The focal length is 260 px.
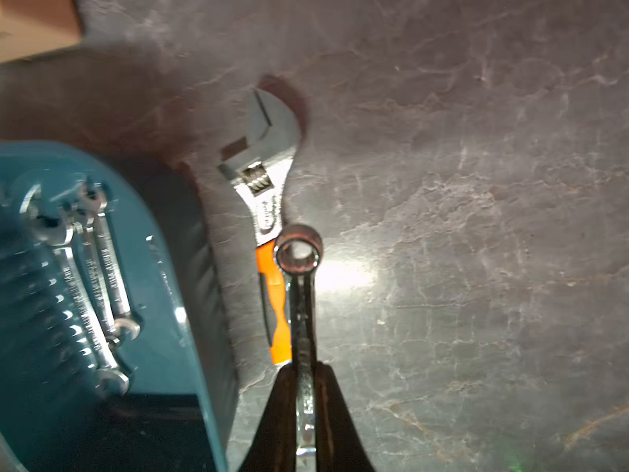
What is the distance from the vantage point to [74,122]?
0.171 meters

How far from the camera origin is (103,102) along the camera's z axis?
0.165 meters

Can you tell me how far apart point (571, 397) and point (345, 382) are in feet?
0.578

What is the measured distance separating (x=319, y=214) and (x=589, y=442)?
29.1 cm

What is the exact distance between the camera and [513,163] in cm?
16.4

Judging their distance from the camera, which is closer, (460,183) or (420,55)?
(420,55)

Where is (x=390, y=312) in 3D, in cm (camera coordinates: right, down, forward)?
(5.7, 5.4, 20.3)

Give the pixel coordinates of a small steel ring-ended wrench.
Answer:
(299, 293)

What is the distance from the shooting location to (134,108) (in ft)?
0.542

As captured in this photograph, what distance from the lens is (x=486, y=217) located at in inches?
6.90

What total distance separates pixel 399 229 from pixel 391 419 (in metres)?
0.166

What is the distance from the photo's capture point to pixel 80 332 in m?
0.225

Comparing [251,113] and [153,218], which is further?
[251,113]

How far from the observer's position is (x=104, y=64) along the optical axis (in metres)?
0.158

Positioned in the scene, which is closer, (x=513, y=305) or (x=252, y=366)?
(x=513, y=305)

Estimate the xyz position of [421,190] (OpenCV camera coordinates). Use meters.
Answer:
(0.068, -0.027, 0.172)

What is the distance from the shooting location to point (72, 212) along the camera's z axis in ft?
0.622

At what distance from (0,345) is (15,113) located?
15.3 cm
